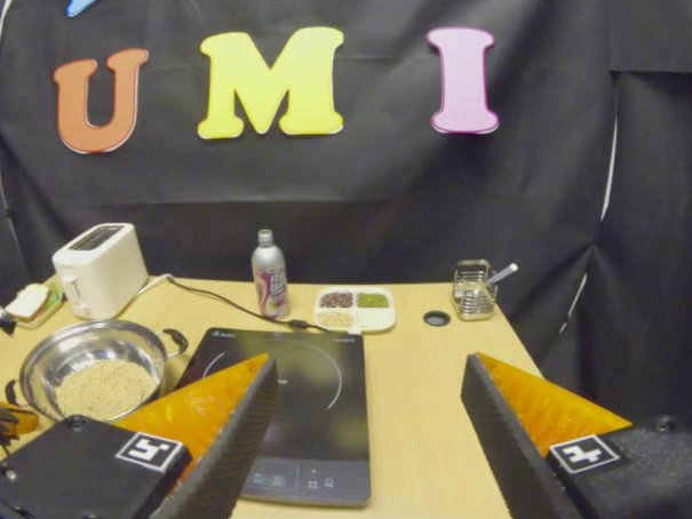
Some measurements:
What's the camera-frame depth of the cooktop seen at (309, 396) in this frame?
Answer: 18.2 inches
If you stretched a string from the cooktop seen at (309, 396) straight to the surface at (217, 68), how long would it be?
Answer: 32.1 inches
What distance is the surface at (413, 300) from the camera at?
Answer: 29.8 inches
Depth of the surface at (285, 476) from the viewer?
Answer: 13.0 inches
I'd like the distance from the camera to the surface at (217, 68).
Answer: 29.1 inches
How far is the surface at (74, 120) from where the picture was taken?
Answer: 28.5 inches
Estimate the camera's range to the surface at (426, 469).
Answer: 14.6 inches
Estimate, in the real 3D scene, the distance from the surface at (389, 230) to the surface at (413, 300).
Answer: 8.9 inches
